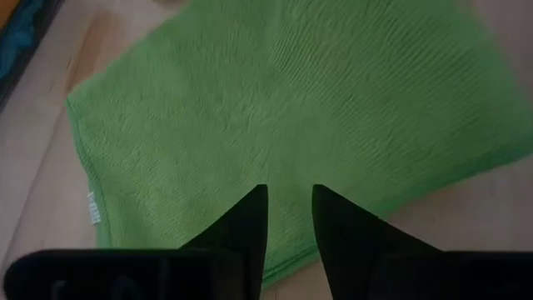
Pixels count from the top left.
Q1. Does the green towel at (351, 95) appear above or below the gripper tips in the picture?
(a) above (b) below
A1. a

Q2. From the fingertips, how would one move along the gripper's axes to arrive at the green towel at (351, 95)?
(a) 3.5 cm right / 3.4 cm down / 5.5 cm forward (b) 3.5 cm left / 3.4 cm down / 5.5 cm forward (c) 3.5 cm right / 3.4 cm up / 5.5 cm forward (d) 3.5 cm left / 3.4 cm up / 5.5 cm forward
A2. c

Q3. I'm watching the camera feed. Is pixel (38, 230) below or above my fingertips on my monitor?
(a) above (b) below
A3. b

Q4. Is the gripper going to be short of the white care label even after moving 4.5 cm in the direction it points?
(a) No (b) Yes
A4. b

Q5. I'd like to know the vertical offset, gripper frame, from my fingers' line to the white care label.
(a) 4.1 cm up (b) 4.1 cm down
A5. b

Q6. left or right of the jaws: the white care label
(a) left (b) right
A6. a

